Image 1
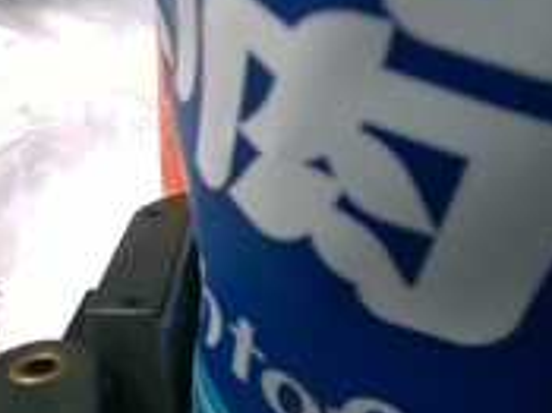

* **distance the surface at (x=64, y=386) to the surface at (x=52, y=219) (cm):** 14.8
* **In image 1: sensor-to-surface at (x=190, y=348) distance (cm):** 8.8
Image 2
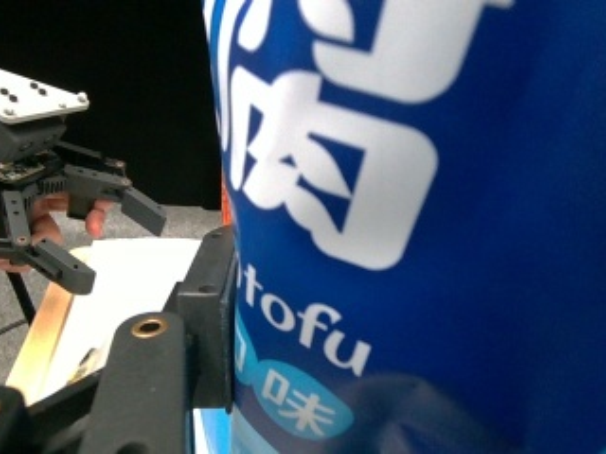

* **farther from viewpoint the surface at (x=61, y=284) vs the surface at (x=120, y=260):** surface at (x=120, y=260)
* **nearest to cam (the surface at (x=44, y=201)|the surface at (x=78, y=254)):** surface at (x=44, y=201)
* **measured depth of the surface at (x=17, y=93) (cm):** 25.4
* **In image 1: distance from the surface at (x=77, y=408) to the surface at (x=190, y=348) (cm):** 2.3
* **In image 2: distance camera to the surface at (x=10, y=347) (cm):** 97.4
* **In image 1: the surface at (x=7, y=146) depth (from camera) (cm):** 21.5
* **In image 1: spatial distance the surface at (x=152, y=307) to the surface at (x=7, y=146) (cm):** 15.7
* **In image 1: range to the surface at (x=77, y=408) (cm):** 6.7
